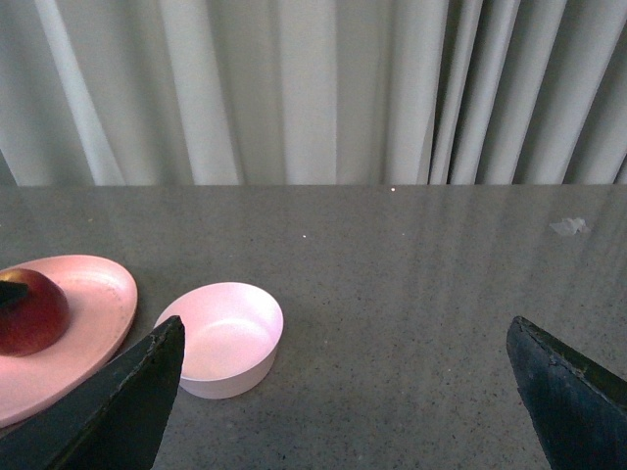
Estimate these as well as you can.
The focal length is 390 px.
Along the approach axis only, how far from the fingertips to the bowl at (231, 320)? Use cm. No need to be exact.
24
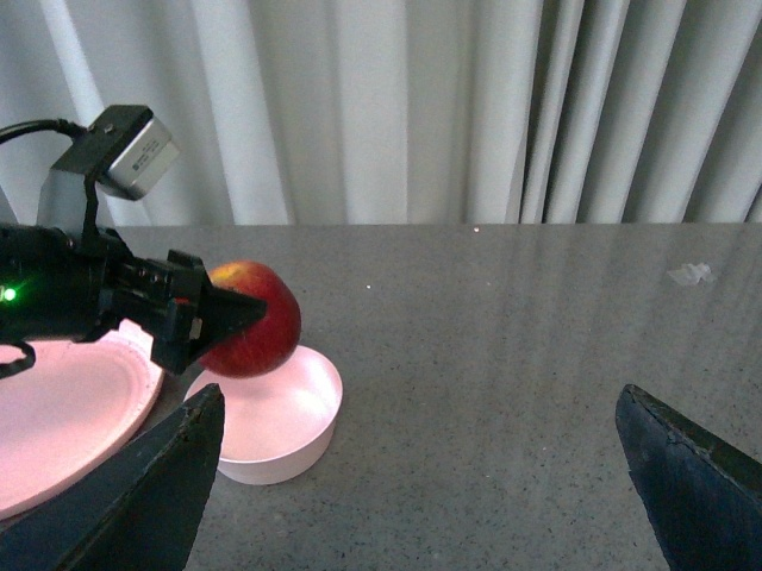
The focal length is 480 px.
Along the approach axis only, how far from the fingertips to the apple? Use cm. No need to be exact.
20
